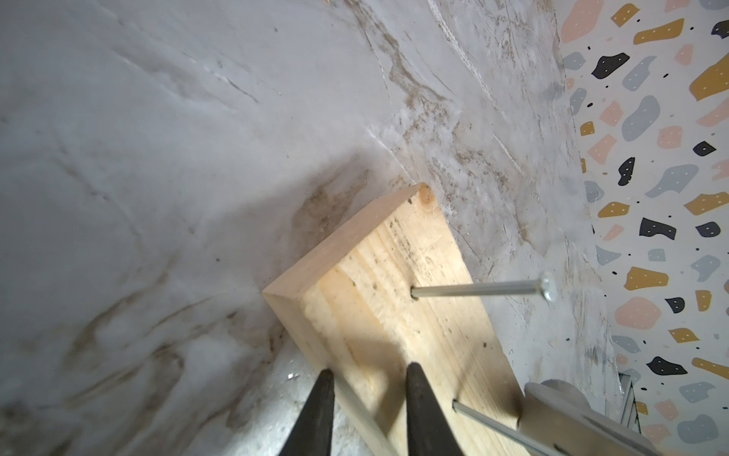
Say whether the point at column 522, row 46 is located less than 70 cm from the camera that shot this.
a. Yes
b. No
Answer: a
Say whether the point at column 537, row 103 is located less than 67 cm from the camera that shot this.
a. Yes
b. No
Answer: a
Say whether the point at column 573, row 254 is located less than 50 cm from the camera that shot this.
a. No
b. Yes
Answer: b
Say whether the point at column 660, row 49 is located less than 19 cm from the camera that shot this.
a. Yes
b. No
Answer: b
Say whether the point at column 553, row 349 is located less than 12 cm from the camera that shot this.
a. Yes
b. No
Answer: b
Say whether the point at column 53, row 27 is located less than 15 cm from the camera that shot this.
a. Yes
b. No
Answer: a
